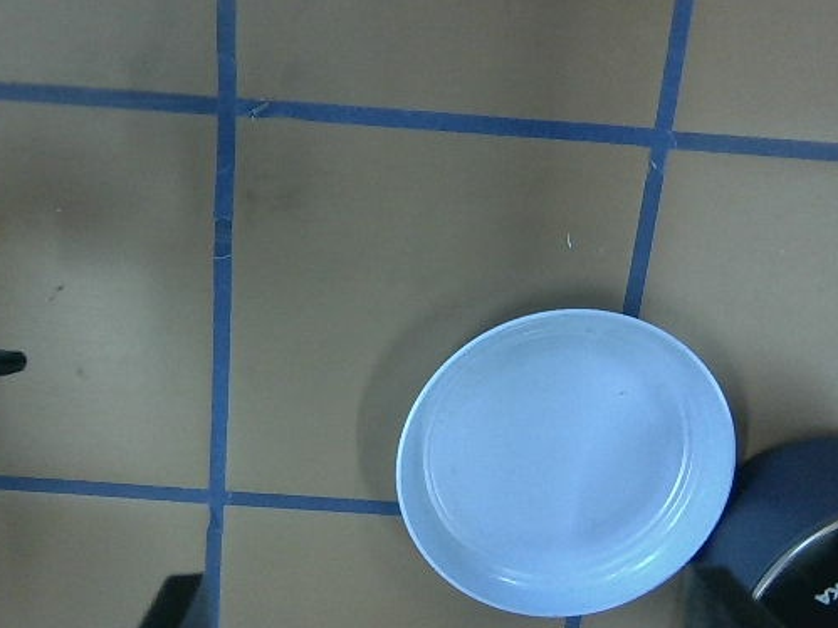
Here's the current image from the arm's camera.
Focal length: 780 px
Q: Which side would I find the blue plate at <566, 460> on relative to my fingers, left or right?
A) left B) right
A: B) right
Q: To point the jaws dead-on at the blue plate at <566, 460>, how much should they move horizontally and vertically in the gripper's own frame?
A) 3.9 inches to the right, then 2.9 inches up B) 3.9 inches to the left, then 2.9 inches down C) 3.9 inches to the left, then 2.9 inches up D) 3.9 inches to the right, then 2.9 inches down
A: D) 3.9 inches to the right, then 2.9 inches down
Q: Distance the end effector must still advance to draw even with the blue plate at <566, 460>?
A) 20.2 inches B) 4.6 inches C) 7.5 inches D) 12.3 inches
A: D) 12.3 inches
